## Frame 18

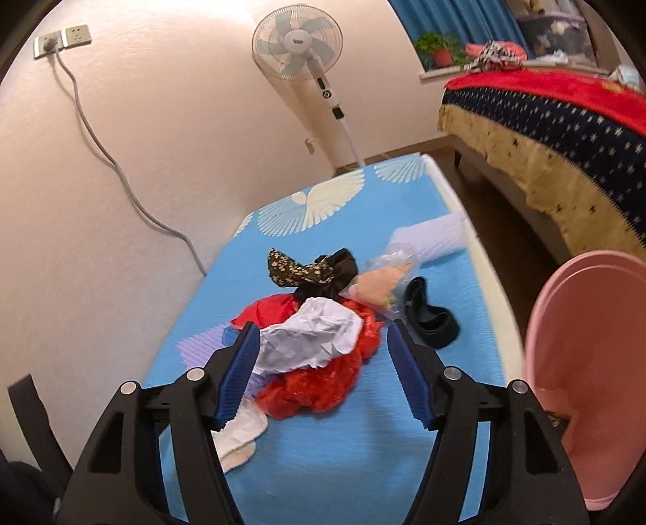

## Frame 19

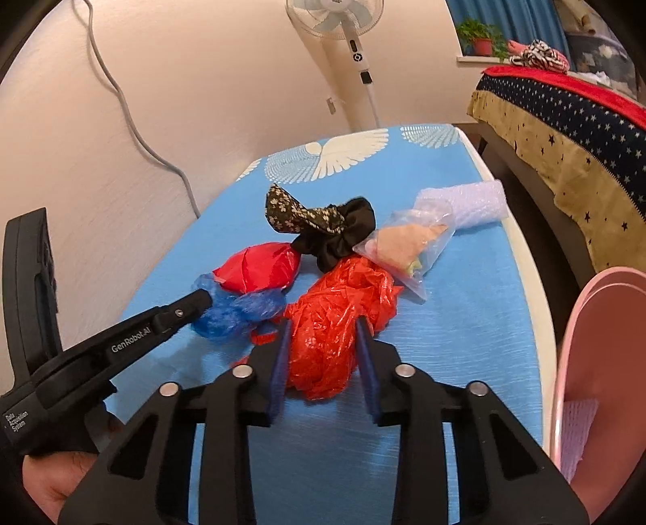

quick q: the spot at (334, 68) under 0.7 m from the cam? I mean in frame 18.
no

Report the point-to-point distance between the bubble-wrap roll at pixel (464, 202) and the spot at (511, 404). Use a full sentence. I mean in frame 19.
distance from the bubble-wrap roll at pixel (464, 202) to the spot at (511, 404) is roughly 0.168 m

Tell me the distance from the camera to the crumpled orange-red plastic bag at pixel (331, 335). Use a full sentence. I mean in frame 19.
In camera coordinates, the crumpled orange-red plastic bag at pixel (331, 335) has a depth of 0.118 m.

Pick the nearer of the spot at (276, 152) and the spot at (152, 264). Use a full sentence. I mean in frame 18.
Comparing the spot at (276, 152) with the spot at (152, 264), the nearer to the camera is the spot at (152, 264).

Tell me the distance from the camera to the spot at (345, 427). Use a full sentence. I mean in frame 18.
Judging by eye, the spot at (345, 427) is 0.156 m from the camera.

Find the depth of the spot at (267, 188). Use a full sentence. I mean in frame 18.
The spot at (267, 188) sits 0.782 m from the camera.

